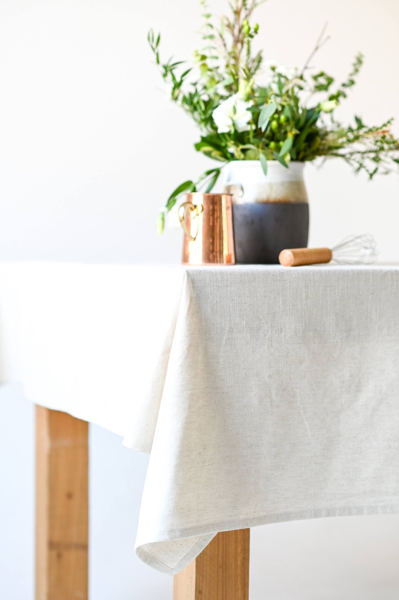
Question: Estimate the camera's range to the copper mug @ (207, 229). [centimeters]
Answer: Depth: 142.5 cm.

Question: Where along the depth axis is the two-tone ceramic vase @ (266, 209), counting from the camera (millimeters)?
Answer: 1492 mm or so.

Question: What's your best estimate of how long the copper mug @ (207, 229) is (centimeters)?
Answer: 9.8 cm.

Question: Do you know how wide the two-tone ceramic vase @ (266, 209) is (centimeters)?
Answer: It measures about 14.9 cm.

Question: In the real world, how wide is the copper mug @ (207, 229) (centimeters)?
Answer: It measures about 6.8 cm.

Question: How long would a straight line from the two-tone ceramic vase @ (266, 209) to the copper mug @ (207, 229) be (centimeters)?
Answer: roughly 11.5 cm

